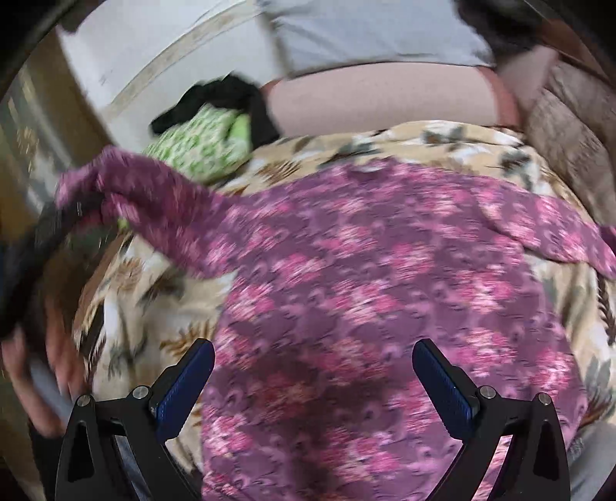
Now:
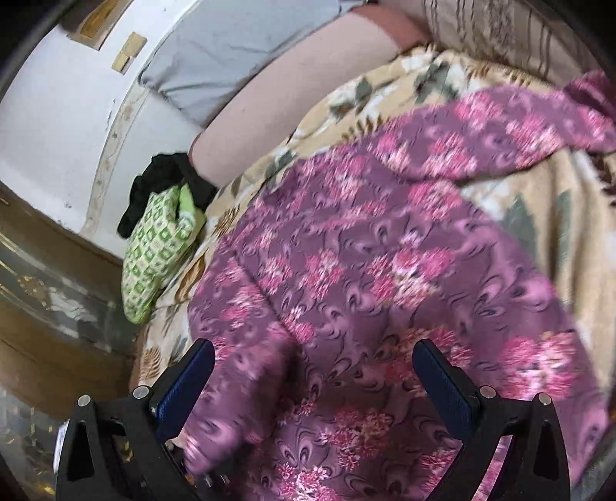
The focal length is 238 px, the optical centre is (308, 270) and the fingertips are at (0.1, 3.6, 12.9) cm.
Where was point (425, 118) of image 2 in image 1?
[517, 194]
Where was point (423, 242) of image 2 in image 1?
[503, 274]
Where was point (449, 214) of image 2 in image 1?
[517, 264]
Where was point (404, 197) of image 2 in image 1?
[490, 239]
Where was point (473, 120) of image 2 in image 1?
[543, 214]
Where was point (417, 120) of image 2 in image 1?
[513, 193]
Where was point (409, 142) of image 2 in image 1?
[504, 205]
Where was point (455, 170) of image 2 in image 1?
[527, 241]
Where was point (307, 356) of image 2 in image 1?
[386, 325]
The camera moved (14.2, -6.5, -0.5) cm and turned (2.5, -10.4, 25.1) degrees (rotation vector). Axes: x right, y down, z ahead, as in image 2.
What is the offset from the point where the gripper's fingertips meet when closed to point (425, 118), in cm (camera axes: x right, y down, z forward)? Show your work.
Match in image 1: (517, 194)
Lens distortion: too large to triangulate
Depth by eye ≈ 20.2 cm
Right of the camera ≈ 13.1 cm
Down from the camera ≈ -17.1 cm
Offset = (right, down, depth) - fingertips = (13.1, -17.1, 20.2) - (0.1, 3.6, 12.9) = (13.0, -20.7, 7.3) cm
Between the fingers? no
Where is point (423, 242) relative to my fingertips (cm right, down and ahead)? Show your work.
Match in image 1: (503, 274)
Lens distortion: too large to triangulate
Depth by eye ≈ 16.7 cm
Right of the camera ≈ 8.8 cm
Down from the camera ≈ -2.2 cm
Offset = (right, down, depth) - fingertips = (8.8, -2.2, 16.7) - (0.1, 3.6, 12.9) = (8.7, -5.8, 3.8) cm
Between the fingers? no
